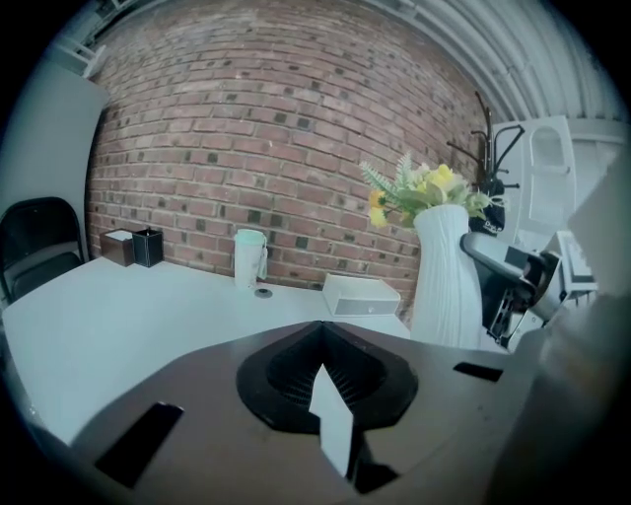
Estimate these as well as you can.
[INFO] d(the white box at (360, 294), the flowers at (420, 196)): 338 millimetres
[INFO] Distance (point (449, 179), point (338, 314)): 413 millimetres
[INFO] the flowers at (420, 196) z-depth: 186 millimetres
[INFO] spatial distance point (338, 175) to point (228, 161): 374 millimetres
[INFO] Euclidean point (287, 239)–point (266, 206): 131 millimetres
